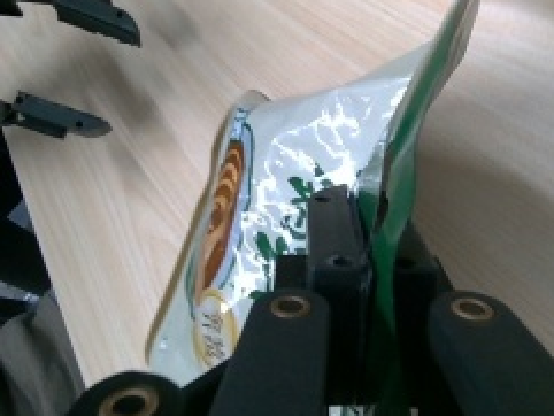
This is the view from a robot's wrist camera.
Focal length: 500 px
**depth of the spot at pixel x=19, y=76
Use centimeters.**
around 40.1 cm

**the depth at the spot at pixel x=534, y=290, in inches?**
around 5.3 in

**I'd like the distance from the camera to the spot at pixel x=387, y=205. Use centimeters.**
around 9.1 cm

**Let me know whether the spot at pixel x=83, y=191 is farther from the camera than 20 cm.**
yes

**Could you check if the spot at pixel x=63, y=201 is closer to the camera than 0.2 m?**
no

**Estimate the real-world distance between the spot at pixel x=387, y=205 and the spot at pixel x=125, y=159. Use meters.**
around 0.212 m

